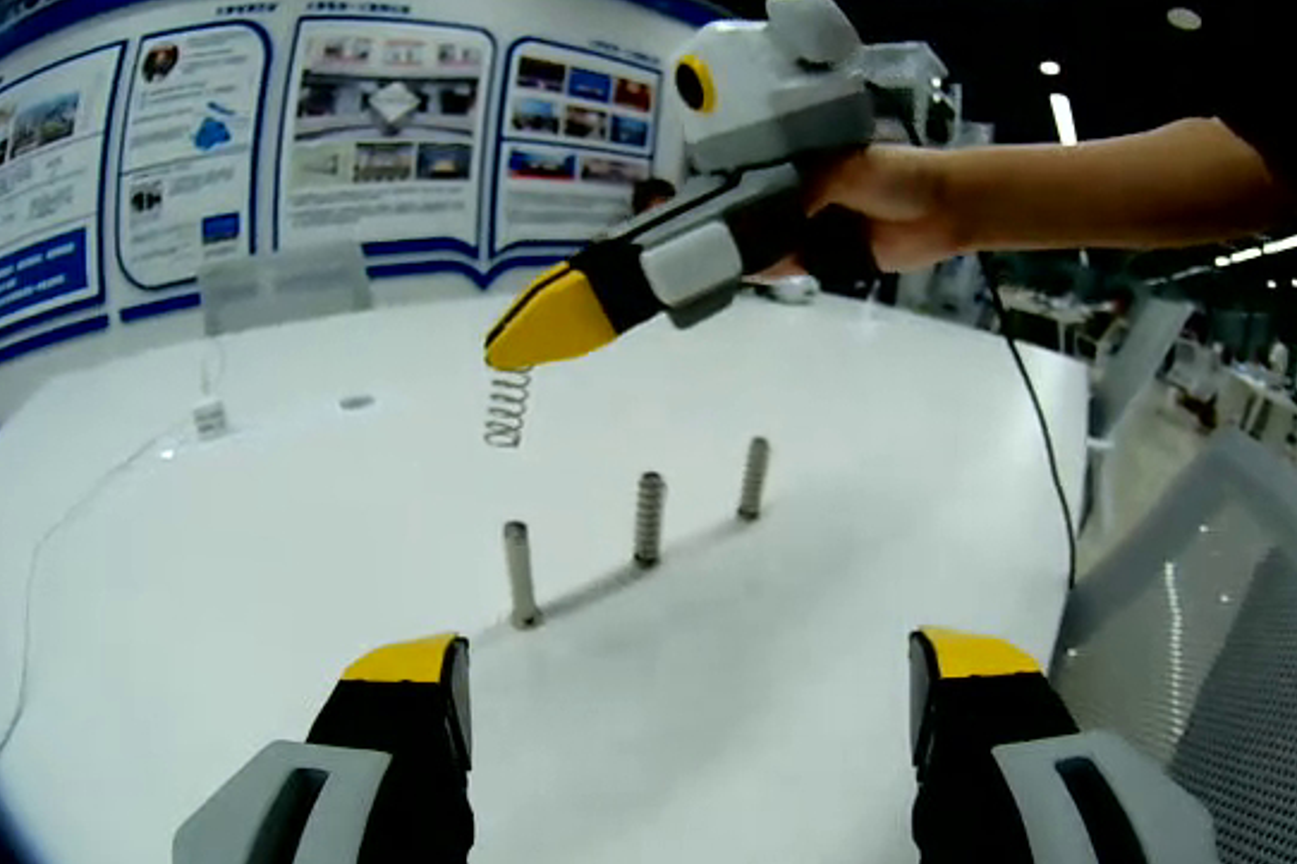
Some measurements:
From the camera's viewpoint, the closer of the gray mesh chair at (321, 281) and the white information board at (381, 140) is the gray mesh chair.
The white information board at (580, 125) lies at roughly 2288 millimeters from the camera.
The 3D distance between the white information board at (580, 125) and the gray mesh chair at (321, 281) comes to 1812 millimeters.
